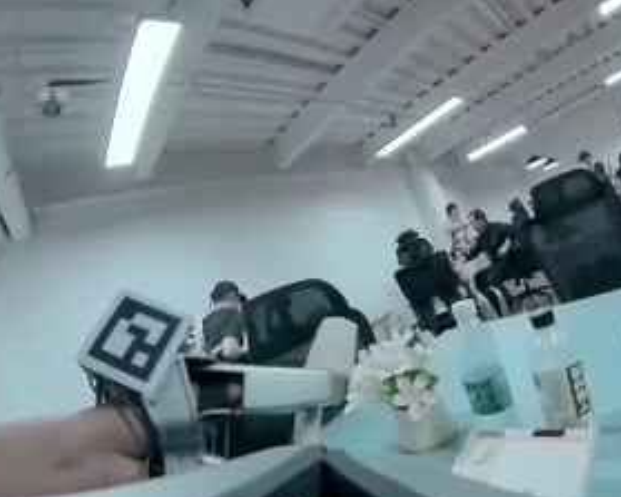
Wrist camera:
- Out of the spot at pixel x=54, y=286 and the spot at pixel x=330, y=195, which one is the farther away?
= spot at pixel x=330, y=195
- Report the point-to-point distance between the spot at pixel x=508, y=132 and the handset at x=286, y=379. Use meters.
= 5.75
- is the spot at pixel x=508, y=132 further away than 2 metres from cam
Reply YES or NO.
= YES
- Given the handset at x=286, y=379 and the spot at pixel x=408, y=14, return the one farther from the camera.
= spot at pixel x=408, y=14
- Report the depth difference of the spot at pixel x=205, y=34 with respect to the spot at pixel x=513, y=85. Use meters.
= -2.48
